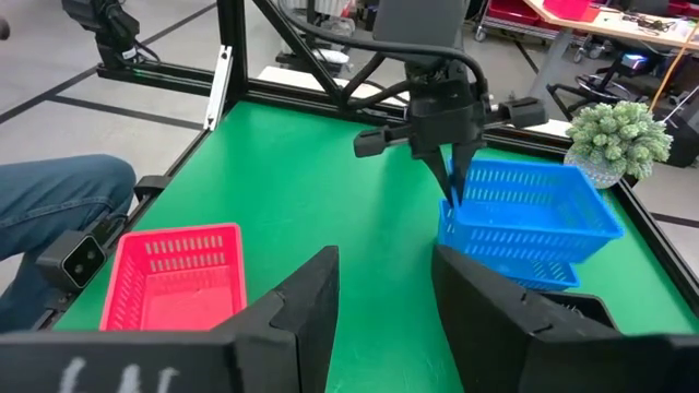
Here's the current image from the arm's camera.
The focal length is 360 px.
Which side would I find the red basket near (178, 274) on relative to my fingers, left or right? Left!
on the wrist cam picture how far up or down is the red basket near (178, 274) from where the fingers aim I'd say 15.4 centimeters down.
The distance from the gripper fingertips to the blue basket near (525, 246) is what? Around 30.7 centimeters to the blue basket near (525, 246).
Let me know the depth of the red basket near (178, 274). Roughly 38.2 centimeters.
